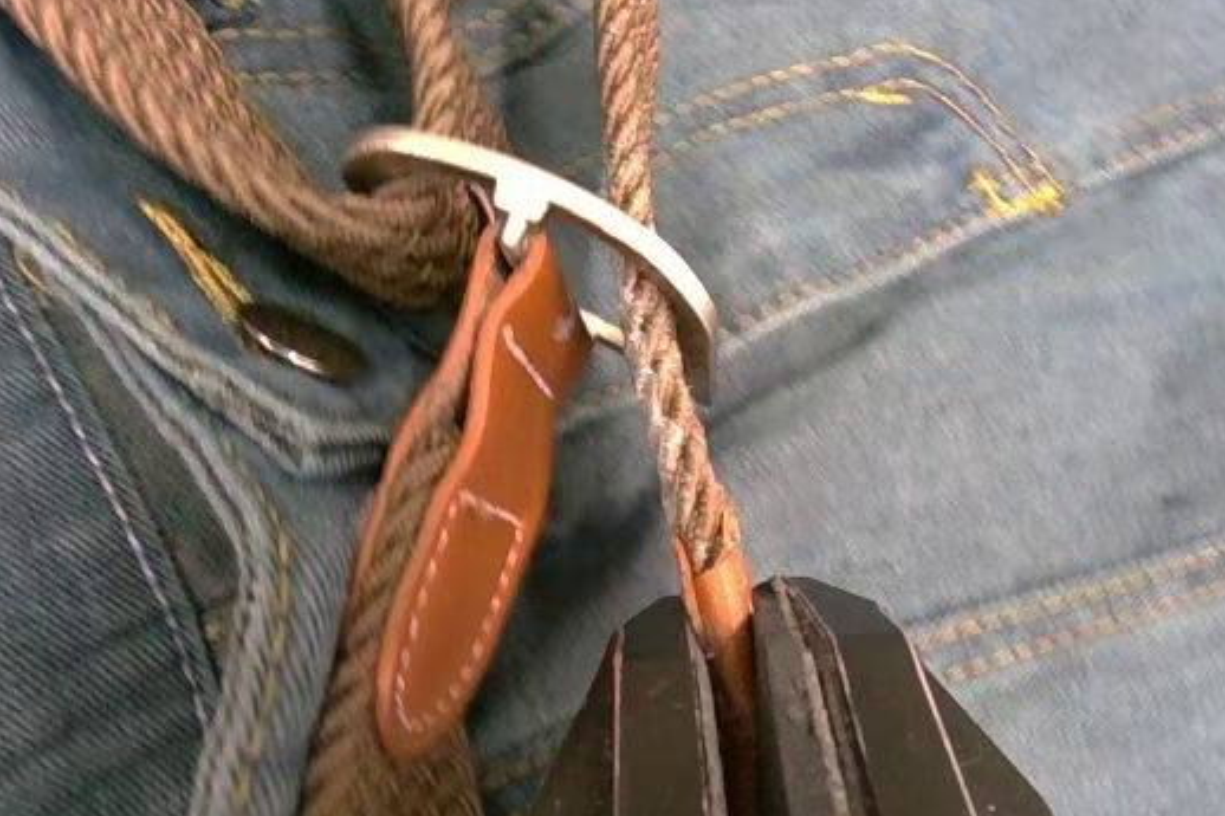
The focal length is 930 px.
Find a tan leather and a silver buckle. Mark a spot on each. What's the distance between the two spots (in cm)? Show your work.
Tan leather: pixel (526, 339), depth ≈ 9.4 cm
Silver buckle: pixel (526, 192), depth ≈ 9.4 cm
Difference in the image plane ≈ 1.5 cm
Depth difference = 9.4 − 9.4 = 0.0 cm
Total distance = √(difference in the image plane² + depth difference²) = √(1.5² + 0.0²) = 1.5 cm
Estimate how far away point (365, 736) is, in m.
0.083
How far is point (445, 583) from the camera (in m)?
0.088
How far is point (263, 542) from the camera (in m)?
0.087
